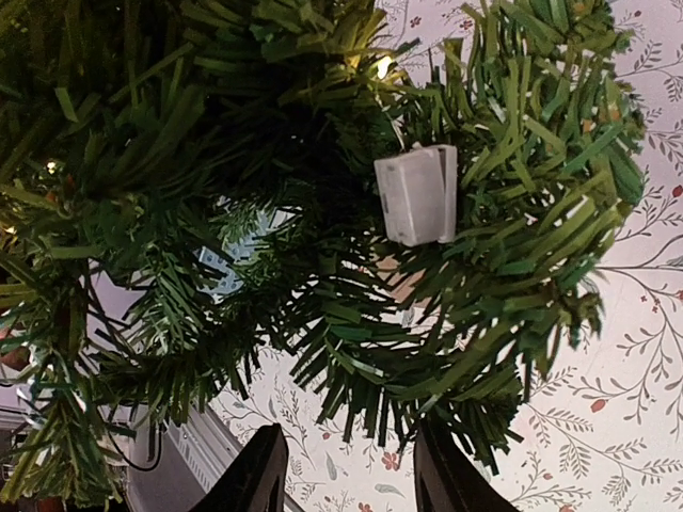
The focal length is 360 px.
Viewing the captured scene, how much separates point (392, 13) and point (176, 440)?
74.6 cm

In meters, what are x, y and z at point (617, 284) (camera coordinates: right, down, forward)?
(0.179, 0.020, 0.191)

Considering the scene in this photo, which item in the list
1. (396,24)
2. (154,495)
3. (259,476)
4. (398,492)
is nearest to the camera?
(259,476)

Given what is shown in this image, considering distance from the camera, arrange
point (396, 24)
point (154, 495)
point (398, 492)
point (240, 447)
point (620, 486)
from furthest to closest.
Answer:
1. point (154, 495)
2. point (240, 447)
3. point (396, 24)
4. point (398, 492)
5. point (620, 486)

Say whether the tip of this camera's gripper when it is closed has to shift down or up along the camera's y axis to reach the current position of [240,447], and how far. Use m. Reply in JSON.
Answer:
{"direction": "down", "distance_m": 0.200}

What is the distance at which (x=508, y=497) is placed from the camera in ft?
0.668

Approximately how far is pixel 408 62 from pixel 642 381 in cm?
36.1

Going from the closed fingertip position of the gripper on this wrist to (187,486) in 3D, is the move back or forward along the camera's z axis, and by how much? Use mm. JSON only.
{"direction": "forward", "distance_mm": 409}

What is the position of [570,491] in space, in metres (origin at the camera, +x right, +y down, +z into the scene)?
(0.154, 0.160, 0.176)

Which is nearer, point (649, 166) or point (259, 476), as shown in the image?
point (259, 476)

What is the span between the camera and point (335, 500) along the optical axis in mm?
300

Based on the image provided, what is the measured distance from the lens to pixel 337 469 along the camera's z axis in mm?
309

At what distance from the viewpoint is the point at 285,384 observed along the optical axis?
1.259 feet

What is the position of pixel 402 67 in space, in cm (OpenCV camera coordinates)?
(6.4, -20.1, 35.3)

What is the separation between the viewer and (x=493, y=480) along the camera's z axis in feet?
0.706

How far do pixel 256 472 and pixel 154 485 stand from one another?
31.83 inches

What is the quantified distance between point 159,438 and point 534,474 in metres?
0.686

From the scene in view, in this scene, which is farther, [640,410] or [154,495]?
[154,495]

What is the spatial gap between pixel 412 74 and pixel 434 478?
1.202 ft

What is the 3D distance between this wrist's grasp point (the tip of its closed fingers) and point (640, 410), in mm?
204

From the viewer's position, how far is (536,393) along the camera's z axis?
0.701 ft

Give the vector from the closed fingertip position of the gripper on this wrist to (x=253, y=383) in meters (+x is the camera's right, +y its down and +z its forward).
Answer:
(-0.113, 0.108, 0.330)

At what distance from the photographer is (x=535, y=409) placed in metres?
0.211

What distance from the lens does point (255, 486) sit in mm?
68

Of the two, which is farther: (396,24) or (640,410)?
(396,24)

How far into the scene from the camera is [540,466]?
0.196m

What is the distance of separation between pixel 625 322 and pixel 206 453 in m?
0.554
